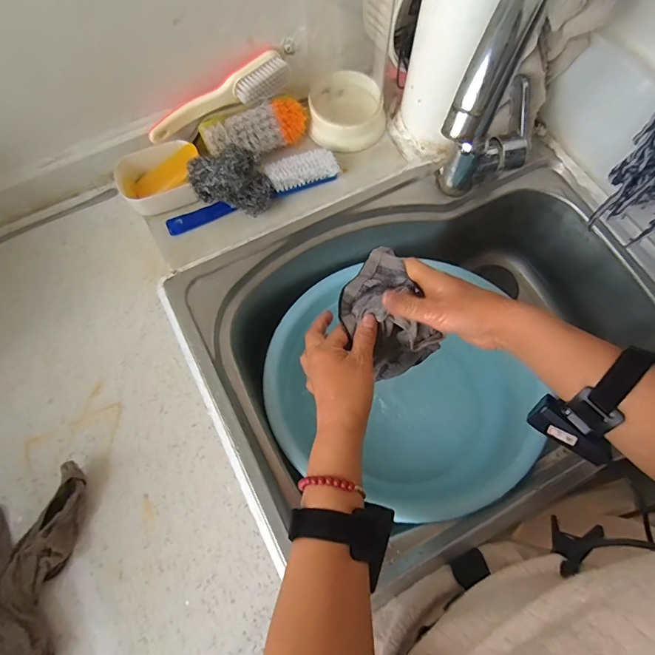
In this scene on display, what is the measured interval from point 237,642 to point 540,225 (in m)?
0.65

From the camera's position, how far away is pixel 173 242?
1.796 feet

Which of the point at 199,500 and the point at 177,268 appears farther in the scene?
the point at 177,268

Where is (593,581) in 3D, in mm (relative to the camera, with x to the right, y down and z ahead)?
(146, 140, 235)

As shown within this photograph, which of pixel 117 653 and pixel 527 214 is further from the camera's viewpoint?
pixel 527 214

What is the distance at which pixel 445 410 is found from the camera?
0.62 m

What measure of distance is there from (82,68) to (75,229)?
18.8 centimetres

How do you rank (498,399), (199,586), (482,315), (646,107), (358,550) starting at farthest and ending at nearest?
1. (498,399)
2. (646,107)
3. (199,586)
4. (482,315)
5. (358,550)

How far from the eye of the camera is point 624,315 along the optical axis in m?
0.58

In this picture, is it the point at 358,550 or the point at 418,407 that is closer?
the point at 358,550

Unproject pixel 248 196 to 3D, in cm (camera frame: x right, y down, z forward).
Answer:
(-10.0, -16.5, 53.6)

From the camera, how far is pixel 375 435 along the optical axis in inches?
23.55

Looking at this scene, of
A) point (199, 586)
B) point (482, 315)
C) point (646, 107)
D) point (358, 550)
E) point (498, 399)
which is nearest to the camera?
point (358, 550)

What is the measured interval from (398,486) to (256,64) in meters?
0.58

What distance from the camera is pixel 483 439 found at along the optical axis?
0.60 metres

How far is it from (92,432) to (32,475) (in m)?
0.07

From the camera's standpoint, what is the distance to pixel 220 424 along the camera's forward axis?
471 mm

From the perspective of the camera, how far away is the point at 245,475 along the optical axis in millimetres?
451

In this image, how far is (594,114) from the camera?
522 mm

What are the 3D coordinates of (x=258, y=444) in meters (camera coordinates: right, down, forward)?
(-0.076, 0.129, 0.471)

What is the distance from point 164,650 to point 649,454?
458mm

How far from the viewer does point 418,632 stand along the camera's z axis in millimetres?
353

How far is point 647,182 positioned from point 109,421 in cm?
61.4
